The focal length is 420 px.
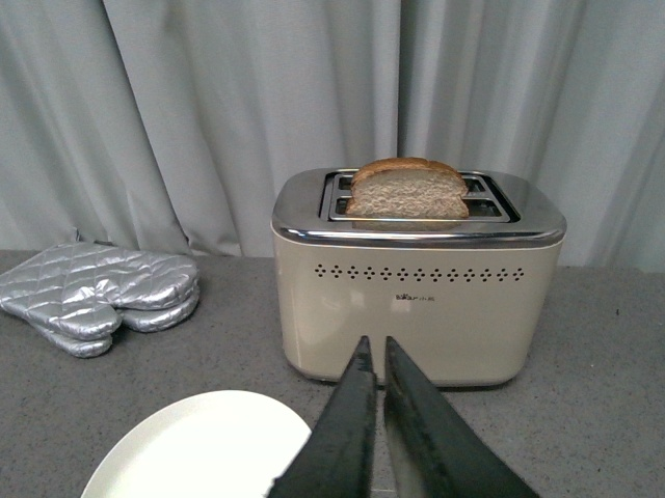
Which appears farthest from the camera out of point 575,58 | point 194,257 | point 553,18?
point 194,257

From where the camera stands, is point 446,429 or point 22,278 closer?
point 446,429

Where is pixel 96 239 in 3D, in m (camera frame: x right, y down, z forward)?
(-0.372, -0.023, 0.645)

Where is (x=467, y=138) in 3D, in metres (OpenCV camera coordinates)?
(0.189, -0.162, 0.580)

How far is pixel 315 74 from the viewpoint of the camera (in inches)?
19.09

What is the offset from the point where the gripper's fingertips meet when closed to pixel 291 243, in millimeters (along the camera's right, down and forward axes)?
(-41, -31, 236)

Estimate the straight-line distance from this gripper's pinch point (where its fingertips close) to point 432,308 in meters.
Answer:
0.265

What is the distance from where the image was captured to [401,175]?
1.100ft

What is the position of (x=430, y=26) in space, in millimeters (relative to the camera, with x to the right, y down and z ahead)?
(113, -262, 473)

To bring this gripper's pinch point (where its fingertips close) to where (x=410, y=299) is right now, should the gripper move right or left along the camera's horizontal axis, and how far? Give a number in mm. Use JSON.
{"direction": "right", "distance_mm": 58}

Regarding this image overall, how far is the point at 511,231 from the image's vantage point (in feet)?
1.061

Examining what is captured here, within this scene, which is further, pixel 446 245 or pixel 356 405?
pixel 446 245

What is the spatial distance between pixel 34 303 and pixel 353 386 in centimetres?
54.1

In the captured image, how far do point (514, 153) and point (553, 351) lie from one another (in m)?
0.255

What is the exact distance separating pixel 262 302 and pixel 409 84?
337 millimetres

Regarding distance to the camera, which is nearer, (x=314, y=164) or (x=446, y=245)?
(x=446, y=245)

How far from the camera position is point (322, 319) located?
370mm

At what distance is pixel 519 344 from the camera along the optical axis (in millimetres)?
381

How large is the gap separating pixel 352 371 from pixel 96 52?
0.547 metres

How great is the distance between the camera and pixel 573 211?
1.916ft

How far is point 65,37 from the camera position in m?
0.470

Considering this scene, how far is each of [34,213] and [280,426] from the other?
0.524 metres

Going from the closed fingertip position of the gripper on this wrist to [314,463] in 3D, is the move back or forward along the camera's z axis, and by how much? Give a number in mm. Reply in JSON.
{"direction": "back", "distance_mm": 39}

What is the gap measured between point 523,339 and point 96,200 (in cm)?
59.3

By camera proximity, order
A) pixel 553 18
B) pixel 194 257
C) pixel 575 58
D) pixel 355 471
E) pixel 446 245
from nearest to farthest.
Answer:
1. pixel 355 471
2. pixel 446 245
3. pixel 553 18
4. pixel 575 58
5. pixel 194 257

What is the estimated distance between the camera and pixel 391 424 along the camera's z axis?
0.287 ft

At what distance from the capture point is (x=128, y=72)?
1.580 ft
